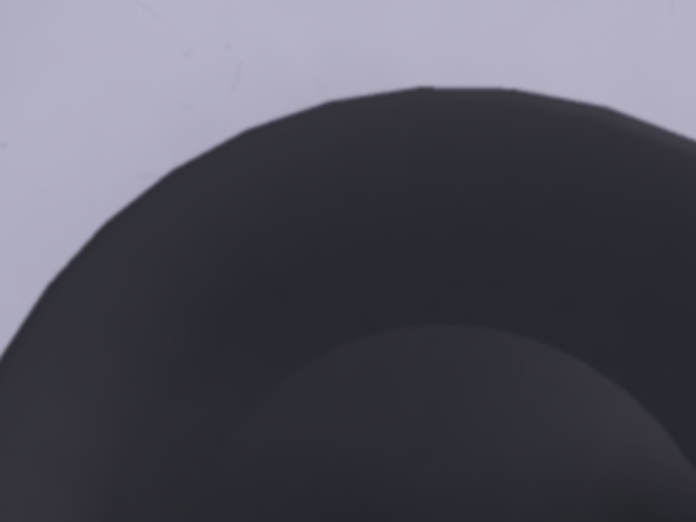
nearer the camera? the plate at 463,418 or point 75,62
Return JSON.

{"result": "plate at 463,418"}

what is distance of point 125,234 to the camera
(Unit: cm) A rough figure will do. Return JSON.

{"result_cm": 18}

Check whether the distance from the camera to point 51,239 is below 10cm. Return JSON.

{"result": false}

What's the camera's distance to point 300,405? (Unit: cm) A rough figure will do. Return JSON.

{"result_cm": 19}

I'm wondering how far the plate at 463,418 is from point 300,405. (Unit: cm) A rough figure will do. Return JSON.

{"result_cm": 3}

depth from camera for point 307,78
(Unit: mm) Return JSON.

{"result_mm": 198}

